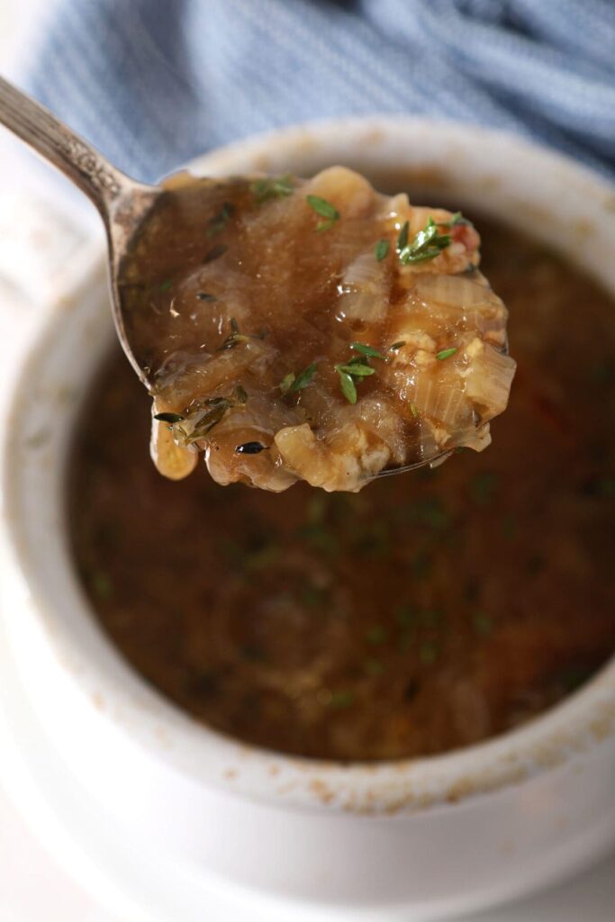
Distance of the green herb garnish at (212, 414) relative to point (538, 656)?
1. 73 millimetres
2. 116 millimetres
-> 2
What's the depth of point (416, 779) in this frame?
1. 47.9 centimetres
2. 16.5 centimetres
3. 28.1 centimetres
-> 3
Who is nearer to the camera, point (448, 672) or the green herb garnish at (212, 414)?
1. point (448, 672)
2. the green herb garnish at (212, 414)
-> 2
